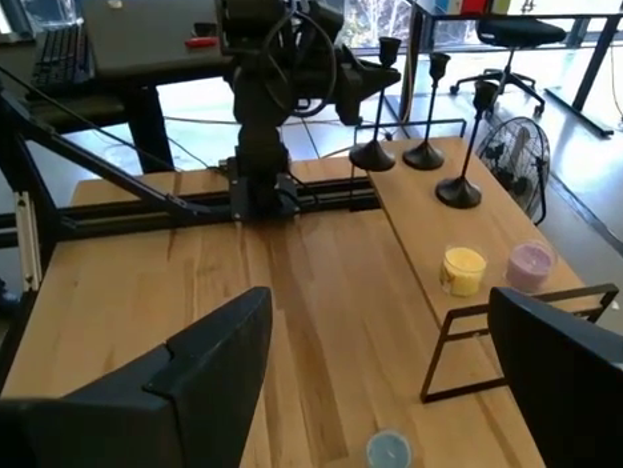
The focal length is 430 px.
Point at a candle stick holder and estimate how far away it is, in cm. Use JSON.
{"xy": [423, 159], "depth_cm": 70.3}
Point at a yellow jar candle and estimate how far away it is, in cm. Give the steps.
Position in the image: (462, 270)
Edge pixels: (456, 294), (468, 248)
Span in pixels = √((468 - 456)² + (294 - 248)²) = 48 px
Real span ≈ 5.7 cm
Distance = focal length · real span / span in pixels = 430 · 5.7 / 48 = 51.1 cm
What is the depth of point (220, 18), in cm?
48.1
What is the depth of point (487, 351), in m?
0.619
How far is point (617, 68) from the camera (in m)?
3.945
